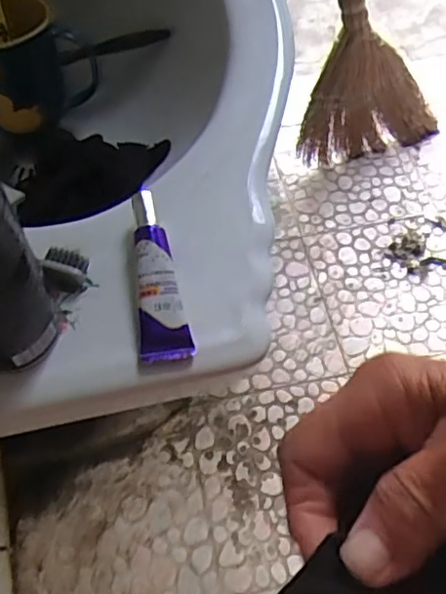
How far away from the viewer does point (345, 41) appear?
1082mm

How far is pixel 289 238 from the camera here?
1246 millimetres

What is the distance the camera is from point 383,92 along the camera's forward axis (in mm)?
1246

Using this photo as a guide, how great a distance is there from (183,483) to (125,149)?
675 millimetres

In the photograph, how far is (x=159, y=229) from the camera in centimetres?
32.8

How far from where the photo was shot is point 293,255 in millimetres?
1222

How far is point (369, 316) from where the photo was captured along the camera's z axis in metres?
1.171

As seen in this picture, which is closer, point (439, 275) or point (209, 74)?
point (209, 74)

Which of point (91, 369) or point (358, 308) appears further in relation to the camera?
point (358, 308)

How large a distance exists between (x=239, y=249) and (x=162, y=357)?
0.081m

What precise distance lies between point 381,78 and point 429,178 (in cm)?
25.6

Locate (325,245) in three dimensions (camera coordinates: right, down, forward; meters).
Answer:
(0.210, -0.107, 1.240)

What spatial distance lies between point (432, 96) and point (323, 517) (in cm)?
135.7

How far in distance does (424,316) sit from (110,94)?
0.809m

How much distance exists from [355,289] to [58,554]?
0.707 meters

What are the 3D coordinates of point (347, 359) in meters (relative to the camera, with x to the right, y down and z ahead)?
(0.229, 0.114, 1.122)

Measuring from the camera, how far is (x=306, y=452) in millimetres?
246

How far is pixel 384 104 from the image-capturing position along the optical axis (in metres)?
1.280

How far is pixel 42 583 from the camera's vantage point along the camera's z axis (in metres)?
0.960

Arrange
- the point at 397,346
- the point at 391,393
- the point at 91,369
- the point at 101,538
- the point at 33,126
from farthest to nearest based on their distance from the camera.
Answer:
the point at 397,346, the point at 101,538, the point at 33,126, the point at 91,369, the point at 391,393

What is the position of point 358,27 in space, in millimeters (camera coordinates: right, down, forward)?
(244, -484, 1061)

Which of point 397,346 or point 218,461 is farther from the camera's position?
point 397,346

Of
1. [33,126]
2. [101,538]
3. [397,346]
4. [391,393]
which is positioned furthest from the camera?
[397,346]
